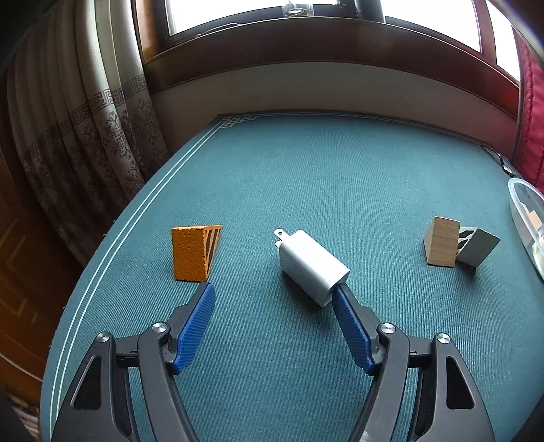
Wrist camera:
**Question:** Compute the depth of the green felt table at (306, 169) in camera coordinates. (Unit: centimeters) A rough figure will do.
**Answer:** 24 centimeters

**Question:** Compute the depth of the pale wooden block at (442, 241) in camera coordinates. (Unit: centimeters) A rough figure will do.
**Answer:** 13 centimeters

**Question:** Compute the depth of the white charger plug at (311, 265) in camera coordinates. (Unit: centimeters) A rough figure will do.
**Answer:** 11 centimeters

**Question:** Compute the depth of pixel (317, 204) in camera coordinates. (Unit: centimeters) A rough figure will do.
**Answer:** 19 centimeters

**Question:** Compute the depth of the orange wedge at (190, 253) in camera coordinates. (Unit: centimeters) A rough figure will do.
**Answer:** 15 centimeters

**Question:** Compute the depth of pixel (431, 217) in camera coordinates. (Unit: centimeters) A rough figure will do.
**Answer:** 16 centimeters

